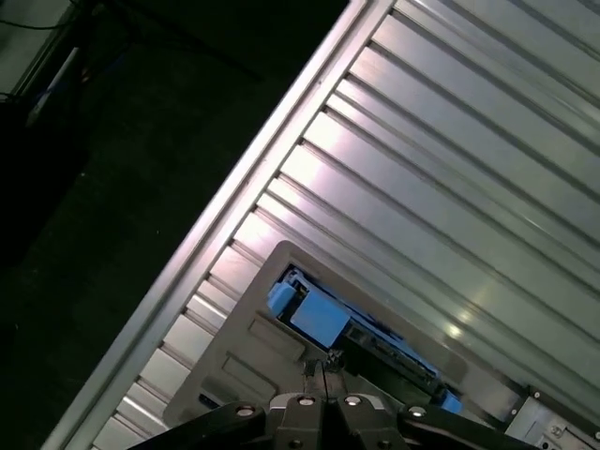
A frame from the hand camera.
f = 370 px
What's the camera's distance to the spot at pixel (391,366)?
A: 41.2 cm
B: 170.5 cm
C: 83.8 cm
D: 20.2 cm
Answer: D: 20.2 cm
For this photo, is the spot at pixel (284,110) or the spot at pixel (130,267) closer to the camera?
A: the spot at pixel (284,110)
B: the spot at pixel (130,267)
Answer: A: the spot at pixel (284,110)
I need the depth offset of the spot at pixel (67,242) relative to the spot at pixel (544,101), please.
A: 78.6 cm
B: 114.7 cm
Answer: A: 78.6 cm
